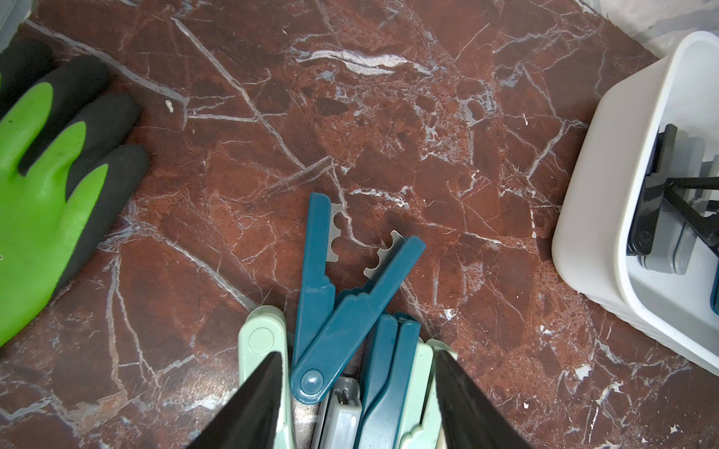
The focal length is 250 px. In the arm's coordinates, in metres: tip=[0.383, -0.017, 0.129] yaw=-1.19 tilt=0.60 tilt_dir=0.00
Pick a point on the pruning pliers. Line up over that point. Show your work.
Pruning pliers: at (350, 322)
Where the gripper would land: (327, 307)
Offset right in the picture ≈ 0.017 m
Offset up in the picture ≈ -0.010 m
Picture right, in the arm's axes = (cos(yaw), sin(yaw)) = (cos(-1.19), sin(-1.19)) = (0.372, -0.928)
Picture up, in the arm's axes = (-sin(yaw), cos(yaw)) = (0.928, 0.372)
Move = offset right × picture right + offset up × picture up = 0.017 × (0.372, -0.928) + (-0.010) × (0.928, 0.372) = (-0.003, -0.019) m
Goal = tip + move = (0.383, -0.017) + (-0.003, -0.019) = (0.380, -0.036) m
Length of the move = √((-0.003)² + (-0.019)²) = 0.019 m
Lined up before the move (within 0.02 m)? 0.019 < 0.02, so yes
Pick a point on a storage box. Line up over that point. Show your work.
Storage box: at (591, 202)
Where the gripper would land: (327, 307)
Offset right in the picture ≈ 0.231 m
Offset up in the picture ≈ 0.078 m
Picture right, in the arm's axes = (cos(yaw), sin(yaw)) = (cos(-1.19), sin(-1.19)) = (0.372, -0.928)
Picture up, in the arm's axes = (-sin(yaw), cos(yaw)) = (0.928, 0.372)
Move = offset right × picture right + offset up × picture up = 0.231 × (0.372, -0.928) + 0.078 × (0.928, 0.372) = (0.158, -0.185) m
Goal = tip + move = (0.383, -0.017) + (0.158, -0.185) = (0.541, -0.202) m
Length of the move = √(0.158² + (-0.185)²) = 0.243 m
Lined up before the move (within 0.02 m)? 0.243 ≥ 0.02, so no
